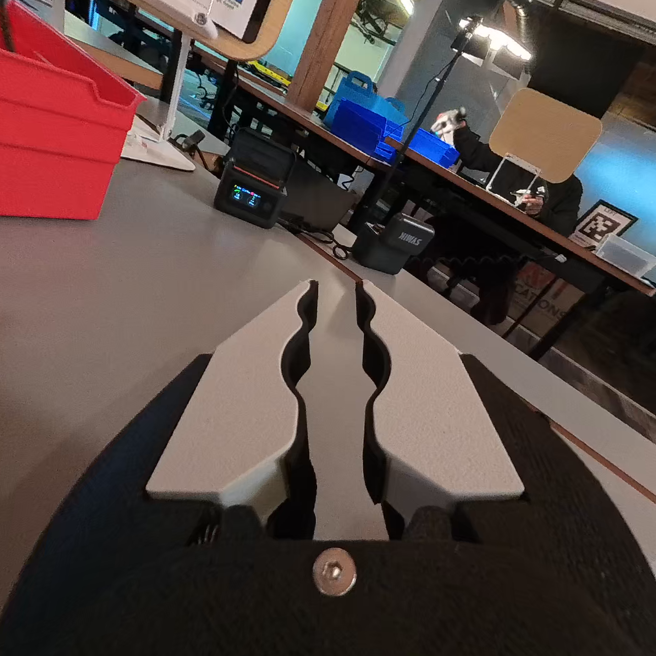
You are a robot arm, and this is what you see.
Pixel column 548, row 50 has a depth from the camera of 1.20 meters.
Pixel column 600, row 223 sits 2.15 meters from the camera.
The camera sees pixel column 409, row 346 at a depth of 0.10 meters.
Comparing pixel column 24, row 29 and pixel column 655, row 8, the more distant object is pixel column 655, row 8.
